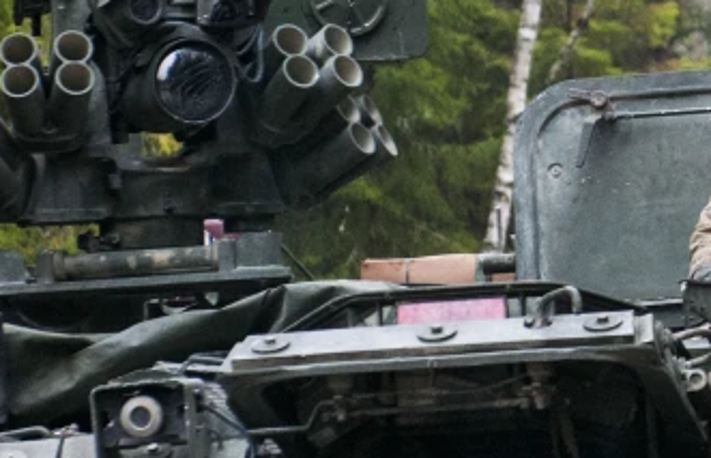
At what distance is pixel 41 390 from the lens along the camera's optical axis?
15867 mm

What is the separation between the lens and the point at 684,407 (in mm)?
12606

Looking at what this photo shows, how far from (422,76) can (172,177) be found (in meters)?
17.1

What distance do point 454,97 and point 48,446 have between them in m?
23.8

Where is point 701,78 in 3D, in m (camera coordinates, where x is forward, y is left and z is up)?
(19.92, -1.39, 0.61)

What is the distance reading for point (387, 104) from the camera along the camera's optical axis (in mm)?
34996

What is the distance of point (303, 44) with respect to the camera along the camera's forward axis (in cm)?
1782

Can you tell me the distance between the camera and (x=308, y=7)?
63.1 ft

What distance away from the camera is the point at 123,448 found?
44.3ft

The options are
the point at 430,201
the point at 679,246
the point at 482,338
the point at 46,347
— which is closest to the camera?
the point at 482,338

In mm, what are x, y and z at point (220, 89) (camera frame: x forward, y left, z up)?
(17537, 478, 493)

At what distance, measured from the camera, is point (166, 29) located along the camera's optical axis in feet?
57.7

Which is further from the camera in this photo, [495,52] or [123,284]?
[495,52]

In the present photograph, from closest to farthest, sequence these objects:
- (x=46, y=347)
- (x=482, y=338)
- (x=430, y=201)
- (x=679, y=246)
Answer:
(x=482, y=338), (x=46, y=347), (x=679, y=246), (x=430, y=201)

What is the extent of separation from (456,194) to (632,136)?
18655 mm

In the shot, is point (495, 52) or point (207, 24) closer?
point (207, 24)

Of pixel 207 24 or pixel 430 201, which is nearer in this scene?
pixel 207 24

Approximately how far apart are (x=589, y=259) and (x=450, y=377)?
696 centimetres

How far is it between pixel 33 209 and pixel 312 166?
132 cm

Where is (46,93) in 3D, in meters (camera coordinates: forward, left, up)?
(17.09, 1.06, 0.47)

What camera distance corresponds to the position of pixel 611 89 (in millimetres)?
19997

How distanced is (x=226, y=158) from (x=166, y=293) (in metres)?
1.15

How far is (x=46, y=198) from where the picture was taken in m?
17.6
